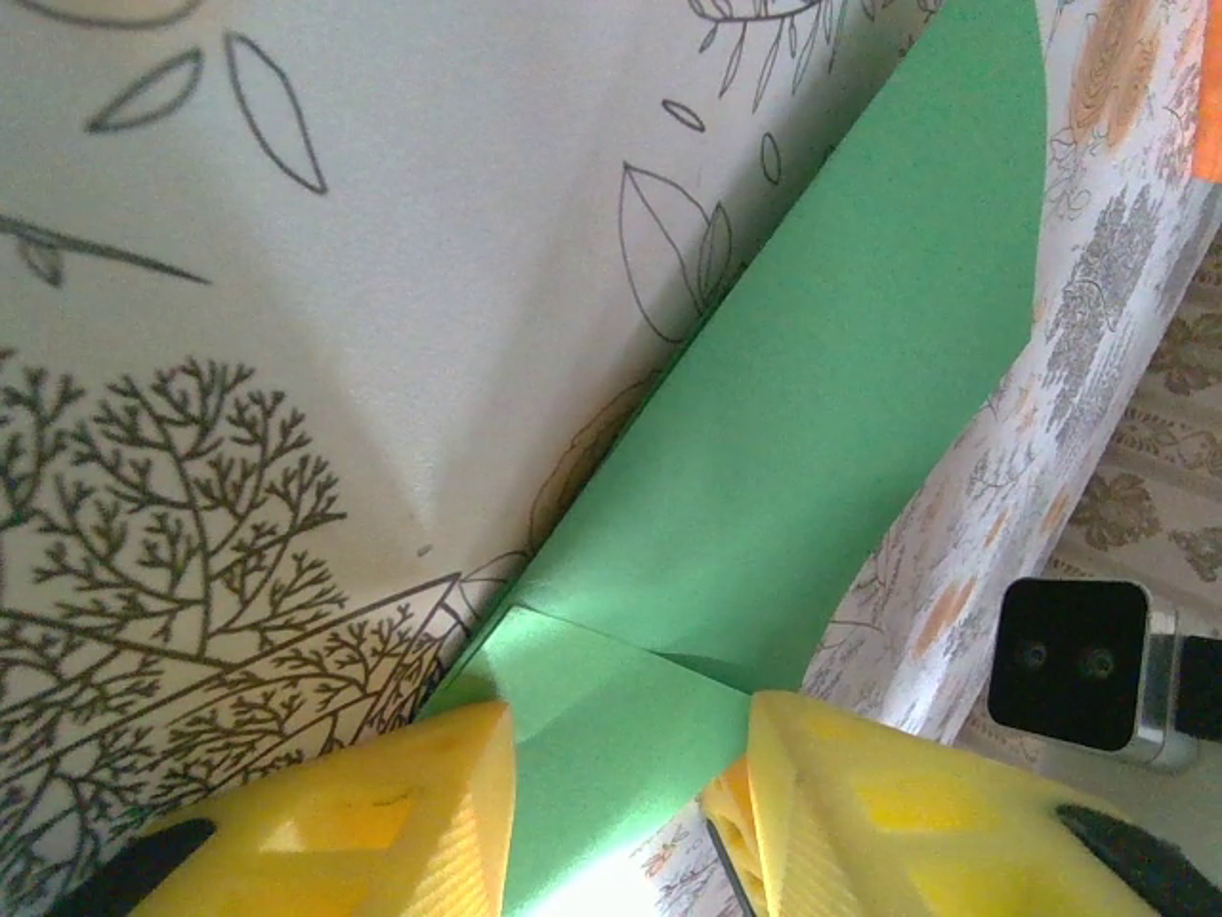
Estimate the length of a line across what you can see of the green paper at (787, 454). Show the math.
Physical span ≈ 13.3 cm
Edges: (516, 827), (1043, 104)
Span in pixels = √((1043 - 516)² + (827 - 104)²) = 895 px
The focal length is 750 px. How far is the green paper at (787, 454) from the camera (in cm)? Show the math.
Depth = focal length · physical span / span in pixels = 750 · 13.3 / 895 = 11.1 cm
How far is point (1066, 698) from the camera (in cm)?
18.6
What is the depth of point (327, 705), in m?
0.074
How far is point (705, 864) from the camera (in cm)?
20.1
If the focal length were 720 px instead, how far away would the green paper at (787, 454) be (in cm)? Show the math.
Depth = focal length · physical span / span in pixels = 720 · 13.3 / 895 = 10.7 cm
